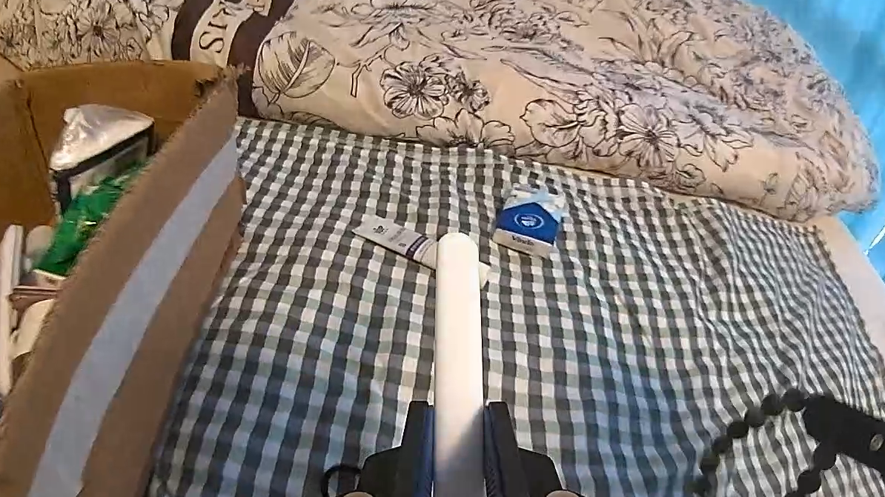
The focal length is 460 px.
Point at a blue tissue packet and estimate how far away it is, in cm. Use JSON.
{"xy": [530, 221], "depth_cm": 38.9}
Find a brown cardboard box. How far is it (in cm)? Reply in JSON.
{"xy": [123, 312], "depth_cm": 15.4}
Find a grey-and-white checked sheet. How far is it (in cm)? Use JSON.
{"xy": [657, 327], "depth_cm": 35.6}
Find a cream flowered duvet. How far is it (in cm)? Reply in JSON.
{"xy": [472, 37], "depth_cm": 50.1}
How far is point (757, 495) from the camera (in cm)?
26.0
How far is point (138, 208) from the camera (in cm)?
15.8
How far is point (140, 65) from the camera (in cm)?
22.2
